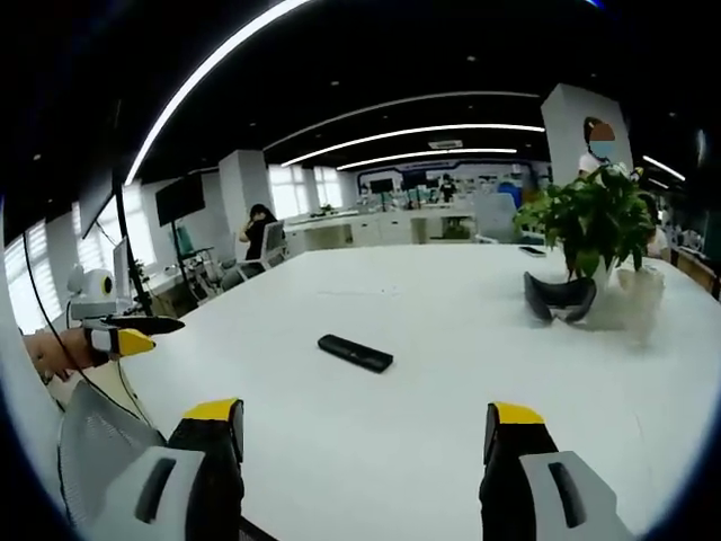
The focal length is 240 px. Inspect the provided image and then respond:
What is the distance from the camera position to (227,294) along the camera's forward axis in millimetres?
844

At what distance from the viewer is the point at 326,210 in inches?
187.14

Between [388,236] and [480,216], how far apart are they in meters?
1.30

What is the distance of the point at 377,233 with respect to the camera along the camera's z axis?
2.77 m

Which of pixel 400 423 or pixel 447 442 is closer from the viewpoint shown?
pixel 447 442

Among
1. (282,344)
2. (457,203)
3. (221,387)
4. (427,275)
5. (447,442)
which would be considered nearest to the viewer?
(447,442)

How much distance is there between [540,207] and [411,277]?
16.83 inches

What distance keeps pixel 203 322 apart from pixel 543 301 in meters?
0.88

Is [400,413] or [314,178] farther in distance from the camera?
[314,178]

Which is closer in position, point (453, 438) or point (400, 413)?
point (453, 438)

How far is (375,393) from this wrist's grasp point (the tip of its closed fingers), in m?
0.20

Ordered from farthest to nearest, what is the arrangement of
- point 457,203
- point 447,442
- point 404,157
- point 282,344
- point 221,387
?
point 404,157 > point 457,203 > point 282,344 > point 221,387 > point 447,442

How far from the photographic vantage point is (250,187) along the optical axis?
3.35m

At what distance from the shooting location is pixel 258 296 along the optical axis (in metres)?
0.75

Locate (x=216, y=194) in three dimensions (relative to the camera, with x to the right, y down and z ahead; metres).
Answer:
(-2.728, -1.761, 3.580)

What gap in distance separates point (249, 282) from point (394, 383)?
845mm

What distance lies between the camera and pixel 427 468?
0.19 metres

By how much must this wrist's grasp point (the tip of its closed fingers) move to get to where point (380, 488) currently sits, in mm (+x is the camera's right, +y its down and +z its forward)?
(6, 145, 47)

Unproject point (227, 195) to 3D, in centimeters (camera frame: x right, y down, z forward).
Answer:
(-231.6, -158.7, 335.1)

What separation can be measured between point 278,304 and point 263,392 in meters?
0.36

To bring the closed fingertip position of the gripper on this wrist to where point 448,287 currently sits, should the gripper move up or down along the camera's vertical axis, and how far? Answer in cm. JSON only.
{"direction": "up", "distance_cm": 5.7}

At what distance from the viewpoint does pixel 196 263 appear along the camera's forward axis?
189.0cm

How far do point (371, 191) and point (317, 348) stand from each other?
520.5 cm

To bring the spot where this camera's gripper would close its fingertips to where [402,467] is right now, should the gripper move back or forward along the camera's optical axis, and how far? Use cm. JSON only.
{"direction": "forward", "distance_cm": 6.8}

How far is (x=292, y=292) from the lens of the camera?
2.438ft

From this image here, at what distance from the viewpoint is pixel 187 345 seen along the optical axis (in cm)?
48.8

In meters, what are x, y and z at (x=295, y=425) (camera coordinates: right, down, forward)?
(-0.088, 0.181, 0.267)
